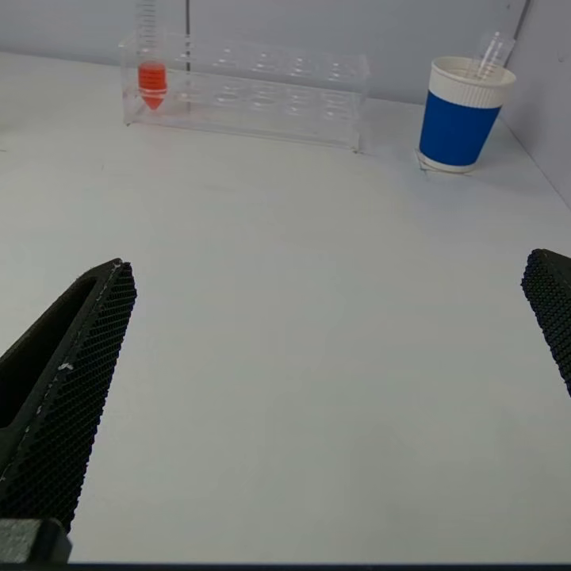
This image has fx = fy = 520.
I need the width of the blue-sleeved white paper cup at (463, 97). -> 6.3 centimeters
